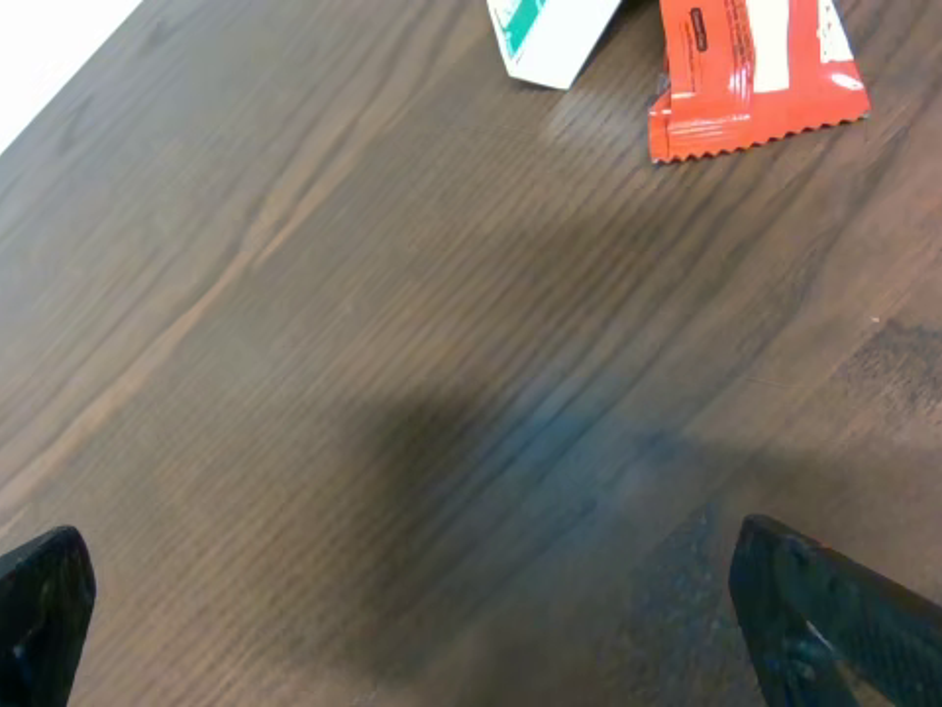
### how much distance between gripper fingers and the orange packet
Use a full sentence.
The distance from the fingertips to the orange packet is 16 centimetres.

